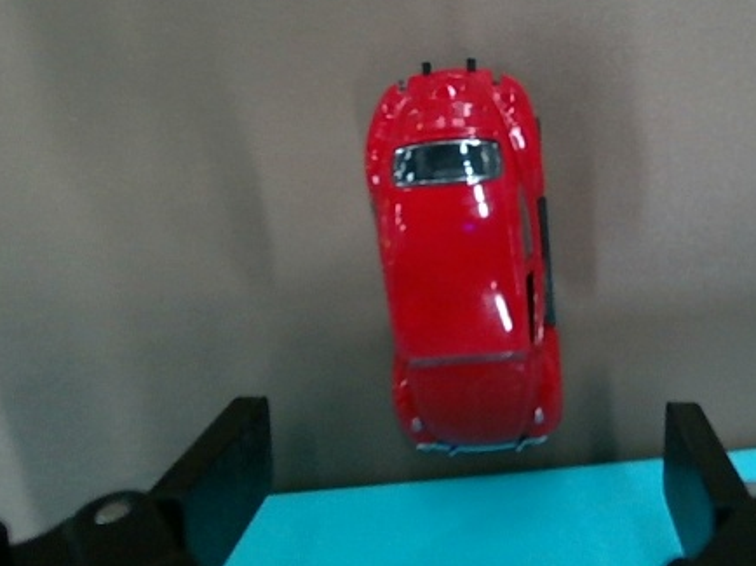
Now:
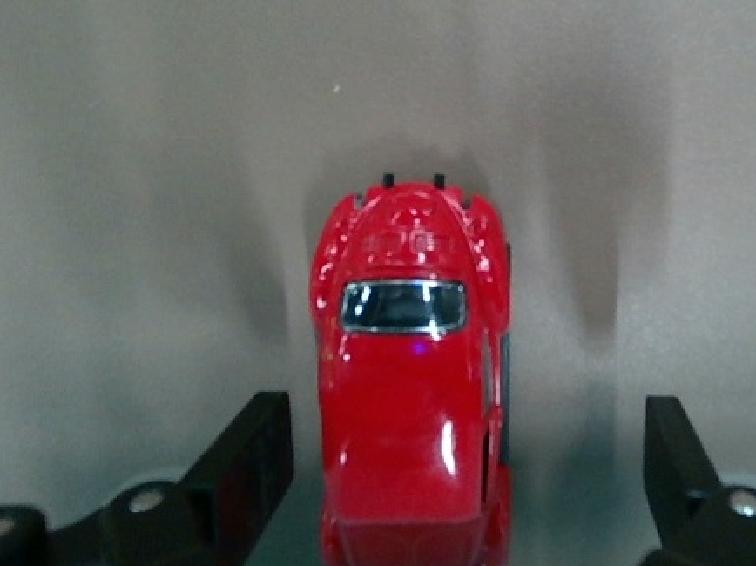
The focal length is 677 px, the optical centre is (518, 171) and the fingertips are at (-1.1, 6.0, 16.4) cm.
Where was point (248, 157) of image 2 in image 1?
[301, 60]
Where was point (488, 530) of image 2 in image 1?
[541, 379]
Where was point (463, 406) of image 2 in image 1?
[505, 245]
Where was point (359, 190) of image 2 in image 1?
[401, 79]
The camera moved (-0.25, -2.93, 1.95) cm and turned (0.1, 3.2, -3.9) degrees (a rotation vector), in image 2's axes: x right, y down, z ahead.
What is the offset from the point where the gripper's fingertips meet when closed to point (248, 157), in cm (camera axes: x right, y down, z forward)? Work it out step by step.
Match in image 1: (301, 60)
Lens distortion: small
Without the rotation = (301, 60) rotated by (-0.1, -3.2, 3.9) degrees = (267, 43)
Shift in y = 43 - 157 = -114 px
Pixels from centre = 43 - 171 = -128 px
Depth = (focal length * move down - pixels from centre * move ahead) / shift = (677 * (-2.93) - (-128) * 1.95) / (-114) = (-1983.61 - (-249.6)) / (-114) = -1734.01 / (-114) = 15.2 cm
Right of the camera = (x - centre x) * depth / focal length = (248 - 518) * 15.2 / 677 = -6.1 cm
Down from the camera = (y - centre y) * depth / focal length = (157 - 171) * 15.2 / 677 = -0.3 cm
From the fingertips = (right, down, depth) - fingertips = (-6.1, -0.3, 15.2) - (-1.1, 6.0, 16.4) = (-5.0, -6.3, -1.2) cm
If I closed now, would that point be between the fingertips? no
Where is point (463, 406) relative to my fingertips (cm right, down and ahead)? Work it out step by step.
Match in image 1: (505, 245)
Lens distortion: small
Without the rotation = (505, 245) rotated by (-0.1, -3.2, 3.9) degrees = (462, 244)
Shift in y = 244 - 406 = -162 px
Pixels from centre = 244 - 171 = 73 px
Depth = (focal length * move down - pixels from centre * move ahead) / shift = (677 * (-2.93) - 73 * 1.95) / (-162) = (-1983.61 - 142.35) / (-162) = -2125.96 / (-162) = 13.1 cm
Right of the camera = (x - centre x) * depth / focal length = (463 - 518) * 13.1 / 677 = -1.1 cm
Down from the camera = (y - centre y) * depth / focal length = (406 - 171) * 13.1 / 677 = 4.5 cm
From the fingertips = (right, down, depth) - fingertips = (-1.1, 4.5, 13.1) - (-1.1, 6.0, 16.4) = (0.0, -1.5, -3.3) cm
If I closed now, would that point be between the fingertips? maybe
